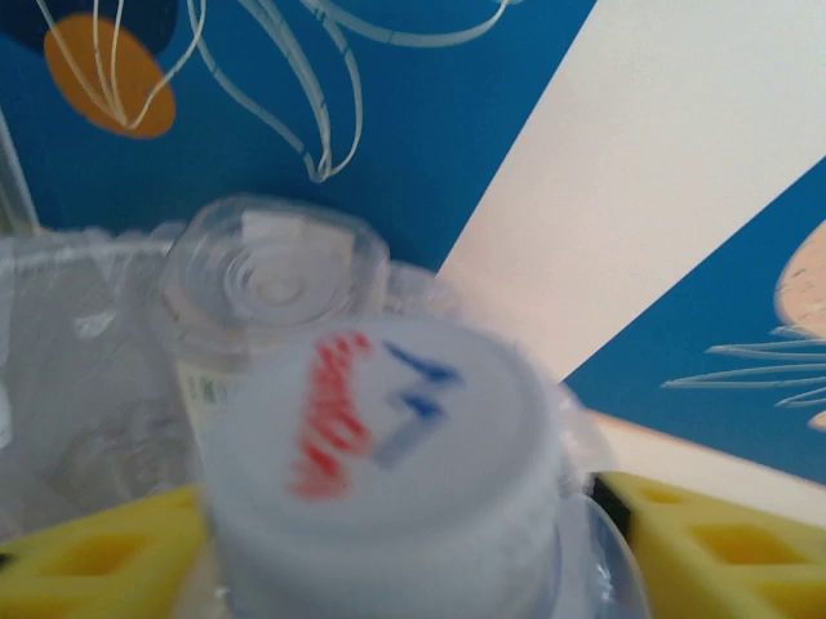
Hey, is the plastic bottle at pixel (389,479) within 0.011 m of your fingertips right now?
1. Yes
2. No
2.
